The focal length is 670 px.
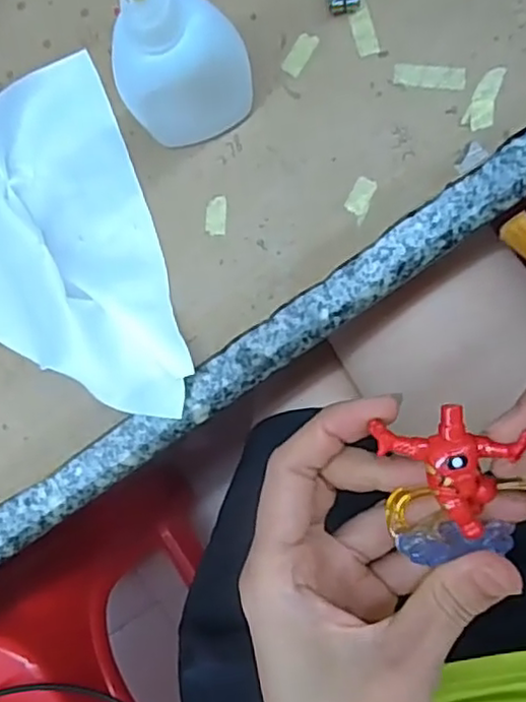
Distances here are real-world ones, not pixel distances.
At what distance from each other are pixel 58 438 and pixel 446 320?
8.41 inches

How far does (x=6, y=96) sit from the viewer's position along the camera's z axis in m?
0.267

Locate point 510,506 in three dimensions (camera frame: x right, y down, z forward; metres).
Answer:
(0.082, 0.052, 0.223)

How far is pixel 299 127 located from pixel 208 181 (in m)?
0.040

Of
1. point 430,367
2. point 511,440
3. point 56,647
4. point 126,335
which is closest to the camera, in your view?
point 511,440

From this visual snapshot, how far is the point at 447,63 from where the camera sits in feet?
0.854

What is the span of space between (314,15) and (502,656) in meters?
0.292

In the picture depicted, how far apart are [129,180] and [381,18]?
11.2 cm

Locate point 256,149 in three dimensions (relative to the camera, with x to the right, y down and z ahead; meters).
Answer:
(-0.003, -0.077, 0.266)

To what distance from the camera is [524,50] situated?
0.847 feet

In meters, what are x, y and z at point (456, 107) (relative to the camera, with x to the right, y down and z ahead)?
(0.071, -0.089, 0.259)

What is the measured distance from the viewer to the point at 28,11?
0.282m

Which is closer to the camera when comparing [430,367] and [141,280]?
[141,280]

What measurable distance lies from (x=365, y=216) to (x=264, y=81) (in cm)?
6.5

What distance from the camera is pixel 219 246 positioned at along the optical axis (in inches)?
10.52

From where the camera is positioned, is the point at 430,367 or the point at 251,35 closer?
the point at 251,35

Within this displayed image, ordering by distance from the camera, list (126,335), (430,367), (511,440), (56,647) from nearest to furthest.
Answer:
(511,440)
(126,335)
(430,367)
(56,647)

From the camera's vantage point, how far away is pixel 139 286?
0.264 m

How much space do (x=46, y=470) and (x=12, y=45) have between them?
0.178 metres

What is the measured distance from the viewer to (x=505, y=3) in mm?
260

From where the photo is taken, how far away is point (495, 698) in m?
0.302

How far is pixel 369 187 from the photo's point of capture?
26.2 centimetres

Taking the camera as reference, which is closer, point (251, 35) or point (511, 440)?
point (511, 440)
